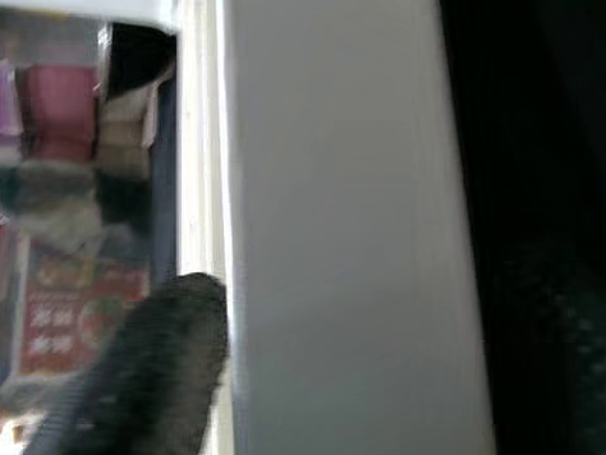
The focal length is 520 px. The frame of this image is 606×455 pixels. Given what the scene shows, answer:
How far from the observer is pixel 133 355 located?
0.067m

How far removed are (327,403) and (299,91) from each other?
0.145 ft

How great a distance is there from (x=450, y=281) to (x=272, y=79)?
0.039 m

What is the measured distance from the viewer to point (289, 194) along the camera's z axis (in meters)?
0.073

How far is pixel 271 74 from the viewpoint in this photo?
0.078 meters

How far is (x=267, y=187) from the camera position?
74 millimetres

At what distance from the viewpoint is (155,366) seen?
66 mm

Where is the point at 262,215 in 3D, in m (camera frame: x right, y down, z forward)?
(-0.005, -0.002, 0.073)

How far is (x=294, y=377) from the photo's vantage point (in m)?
0.068

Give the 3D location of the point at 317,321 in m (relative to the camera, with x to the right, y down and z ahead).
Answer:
(0.002, 0.013, 0.071)

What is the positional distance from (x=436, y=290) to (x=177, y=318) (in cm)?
3.6

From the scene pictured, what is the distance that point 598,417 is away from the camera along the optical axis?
0.061 meters

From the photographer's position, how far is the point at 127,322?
81 mm

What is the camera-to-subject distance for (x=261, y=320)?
70 mm

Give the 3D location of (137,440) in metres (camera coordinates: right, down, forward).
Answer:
(-0.020, 0.025, 0.062)

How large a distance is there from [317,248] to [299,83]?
0.025 m

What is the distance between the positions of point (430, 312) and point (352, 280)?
11mm

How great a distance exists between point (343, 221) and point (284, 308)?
14 millimetres
